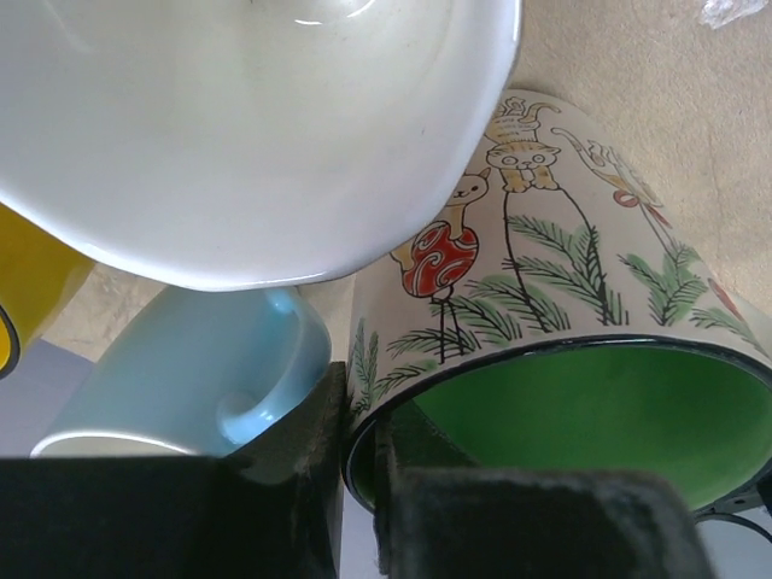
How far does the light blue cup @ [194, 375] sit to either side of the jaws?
Left 59 millimetres.
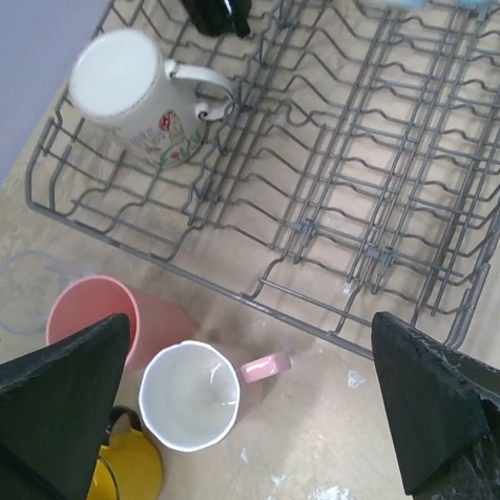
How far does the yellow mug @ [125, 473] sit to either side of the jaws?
Left 121 millimetres.
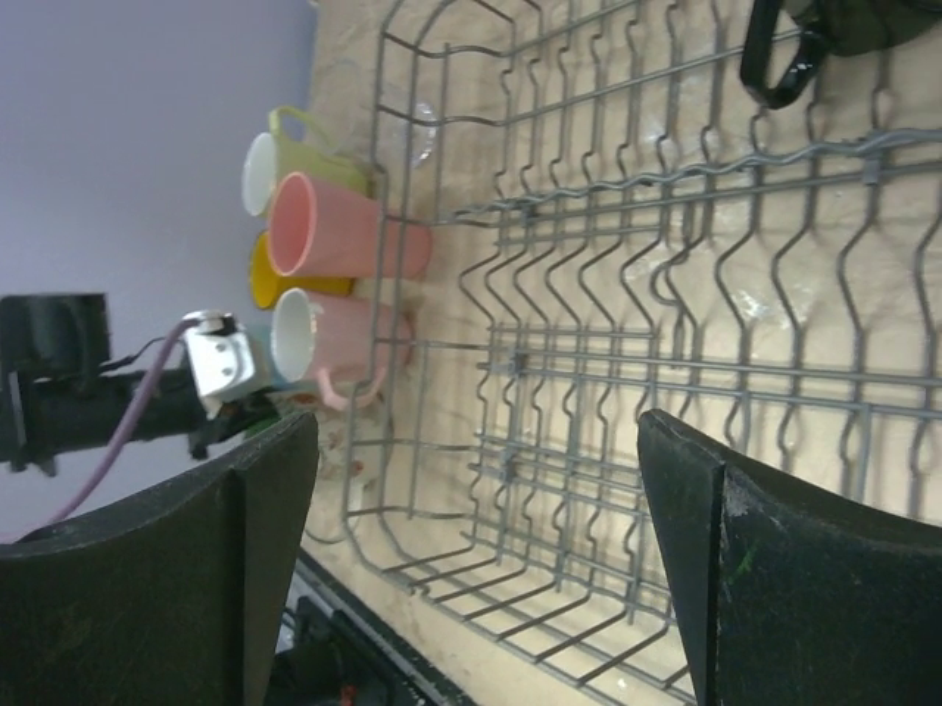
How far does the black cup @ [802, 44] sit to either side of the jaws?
Right 160 millimetres.
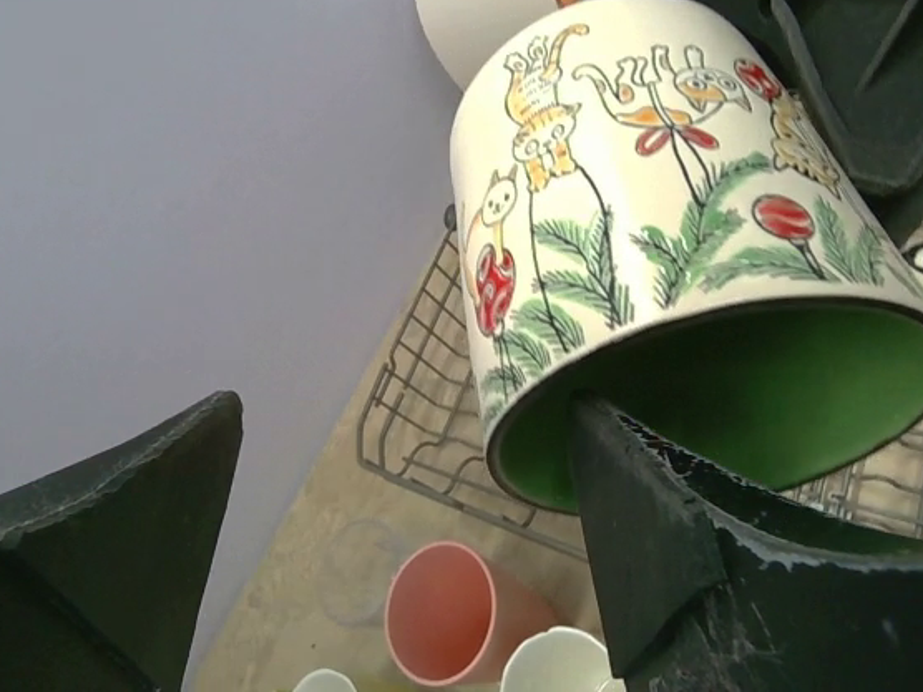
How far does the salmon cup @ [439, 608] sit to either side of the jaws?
Right 9 millimetres.
